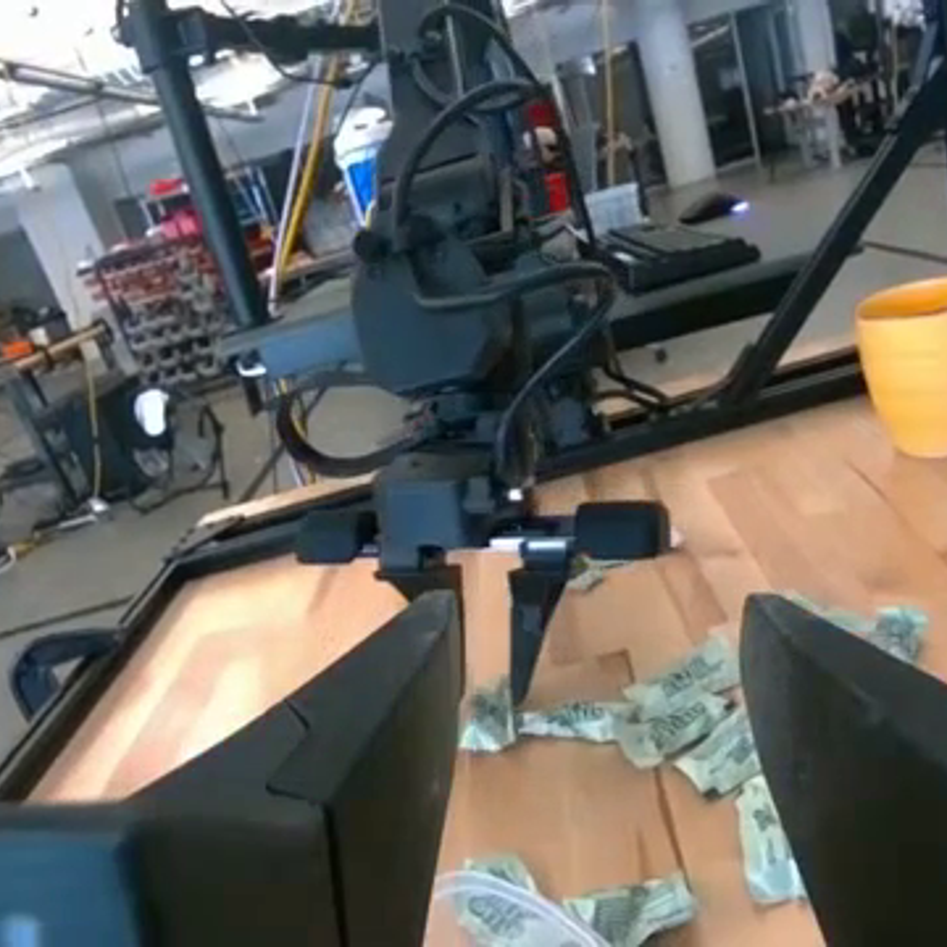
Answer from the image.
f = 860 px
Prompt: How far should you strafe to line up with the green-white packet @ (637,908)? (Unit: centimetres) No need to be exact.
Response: 3 centimetres to the right, approximately.

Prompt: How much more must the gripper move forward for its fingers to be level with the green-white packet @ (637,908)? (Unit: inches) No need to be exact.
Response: Around 5 inches forward.

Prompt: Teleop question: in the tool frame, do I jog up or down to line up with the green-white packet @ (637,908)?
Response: It's down.

